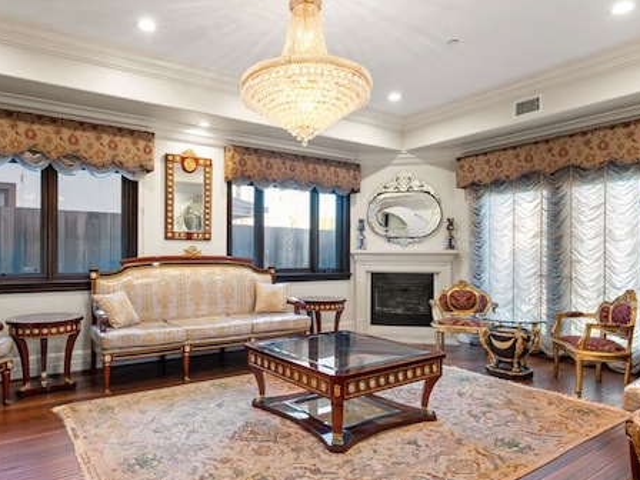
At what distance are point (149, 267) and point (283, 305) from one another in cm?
157

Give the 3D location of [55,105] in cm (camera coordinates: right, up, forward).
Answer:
(-260, 133, 415)

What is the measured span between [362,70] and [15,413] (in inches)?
140

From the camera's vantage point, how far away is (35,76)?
140 inches

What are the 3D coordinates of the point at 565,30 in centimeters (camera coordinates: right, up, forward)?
(200, 172, 401)

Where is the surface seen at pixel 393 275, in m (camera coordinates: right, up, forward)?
(1.02, -0.51, 6.48)

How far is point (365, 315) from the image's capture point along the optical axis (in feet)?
21.3

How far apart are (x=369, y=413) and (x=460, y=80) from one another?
11.9 feet

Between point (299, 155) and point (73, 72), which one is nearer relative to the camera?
point (73, 72)

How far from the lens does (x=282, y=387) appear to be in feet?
12.8

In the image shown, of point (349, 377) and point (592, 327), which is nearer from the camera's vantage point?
point (349, 377)

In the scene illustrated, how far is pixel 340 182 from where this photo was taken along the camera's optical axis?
20.8ft

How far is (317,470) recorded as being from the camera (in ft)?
7.93

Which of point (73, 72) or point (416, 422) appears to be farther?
point (73, 72)

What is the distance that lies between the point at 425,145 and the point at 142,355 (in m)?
4.42

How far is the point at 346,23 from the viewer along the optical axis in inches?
144

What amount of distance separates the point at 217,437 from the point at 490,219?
182 inches

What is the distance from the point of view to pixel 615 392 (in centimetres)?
421

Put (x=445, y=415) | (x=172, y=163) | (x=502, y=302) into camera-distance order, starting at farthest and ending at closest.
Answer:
1. (x=502, y=302)
2. (x=172, y=163)
3. (x=445, y=415)

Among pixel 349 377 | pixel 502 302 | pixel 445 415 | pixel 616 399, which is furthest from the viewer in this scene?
pixel 502 302

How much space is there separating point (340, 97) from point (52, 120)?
2.89 m

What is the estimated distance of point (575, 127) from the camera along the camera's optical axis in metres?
5.25

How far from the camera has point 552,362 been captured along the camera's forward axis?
5.30m
